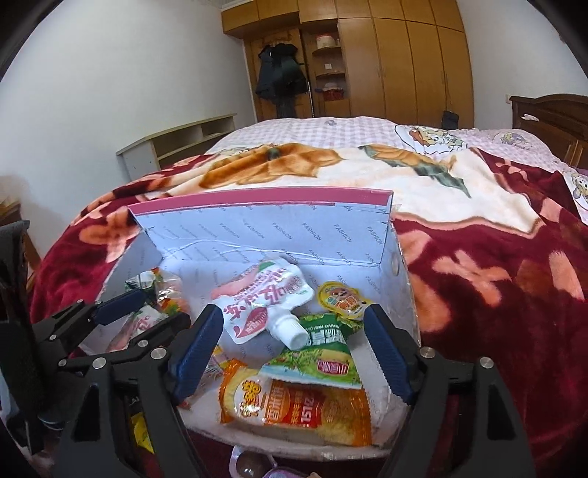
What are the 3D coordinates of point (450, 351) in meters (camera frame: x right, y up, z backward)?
(0.117, -0.078, -0.126)

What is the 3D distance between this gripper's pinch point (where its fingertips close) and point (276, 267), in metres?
0.059

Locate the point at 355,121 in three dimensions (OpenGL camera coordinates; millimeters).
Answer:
(255, 518, -808)

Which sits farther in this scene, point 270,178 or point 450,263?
point 270,178

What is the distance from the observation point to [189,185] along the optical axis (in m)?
0.466

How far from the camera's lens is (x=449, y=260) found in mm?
187

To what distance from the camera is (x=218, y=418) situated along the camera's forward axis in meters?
0.122

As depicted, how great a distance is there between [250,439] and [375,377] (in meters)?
0.097

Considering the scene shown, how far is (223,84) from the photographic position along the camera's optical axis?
216.1 cm

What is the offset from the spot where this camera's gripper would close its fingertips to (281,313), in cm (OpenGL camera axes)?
(-1.0, -0.8, -1.9)

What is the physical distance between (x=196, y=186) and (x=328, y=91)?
2.808m

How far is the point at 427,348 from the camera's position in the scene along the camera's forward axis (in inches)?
2.79

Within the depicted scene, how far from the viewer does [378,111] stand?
2178mm

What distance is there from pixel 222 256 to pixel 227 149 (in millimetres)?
680

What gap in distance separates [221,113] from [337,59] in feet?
5.606

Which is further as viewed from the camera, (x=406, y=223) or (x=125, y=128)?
(x=125, y=128)

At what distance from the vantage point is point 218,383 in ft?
0.473

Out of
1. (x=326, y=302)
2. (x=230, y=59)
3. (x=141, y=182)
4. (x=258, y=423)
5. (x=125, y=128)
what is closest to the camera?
(x=258, y=423)

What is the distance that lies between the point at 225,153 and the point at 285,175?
1.160ft

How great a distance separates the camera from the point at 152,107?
1.318 meters

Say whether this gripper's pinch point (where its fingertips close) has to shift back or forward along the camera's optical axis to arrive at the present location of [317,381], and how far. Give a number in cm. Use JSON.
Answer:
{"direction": "back", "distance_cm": 2.1}

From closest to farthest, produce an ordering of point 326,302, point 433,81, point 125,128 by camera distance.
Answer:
point 326,302 → point 125,128 → point 433,81

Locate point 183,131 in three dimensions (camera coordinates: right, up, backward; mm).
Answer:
(-830, 866, -1386)

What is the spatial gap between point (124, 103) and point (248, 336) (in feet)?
6.207

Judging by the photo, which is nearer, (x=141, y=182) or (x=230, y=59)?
(x=141, y=182)

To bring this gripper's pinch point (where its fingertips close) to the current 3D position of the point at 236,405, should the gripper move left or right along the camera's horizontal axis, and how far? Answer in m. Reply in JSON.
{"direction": "left", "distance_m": 0.038}

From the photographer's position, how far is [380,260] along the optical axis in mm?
201
